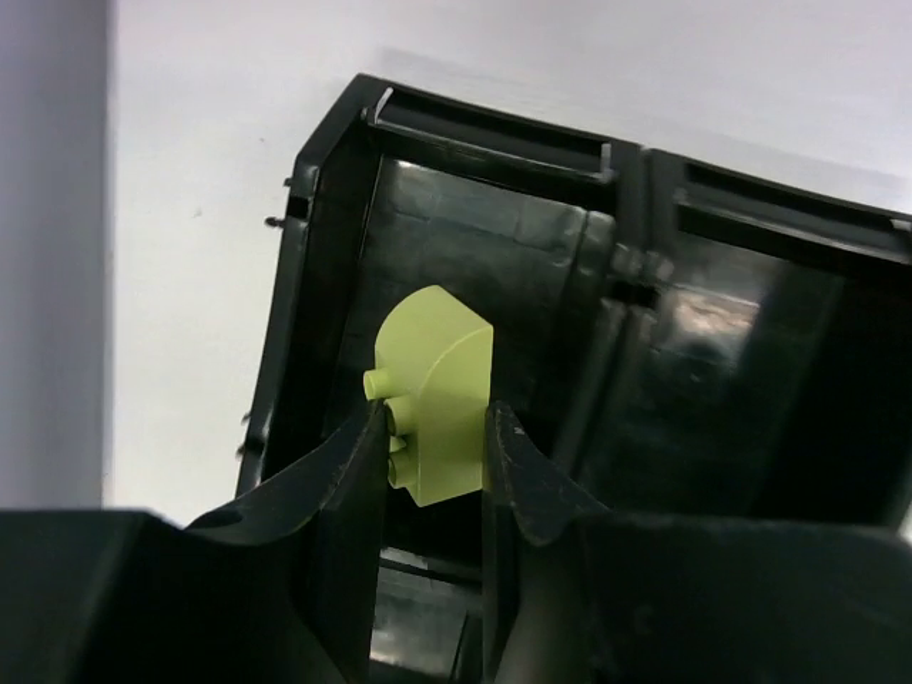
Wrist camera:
Vertical direction in the photo, the black tray at (486, 126) to the yellow-green brick at (438, 374): down.
Along the camera's depth axis, the black tray at (486, 126) relative to the yellow-green brick at (438, 374) is farther.
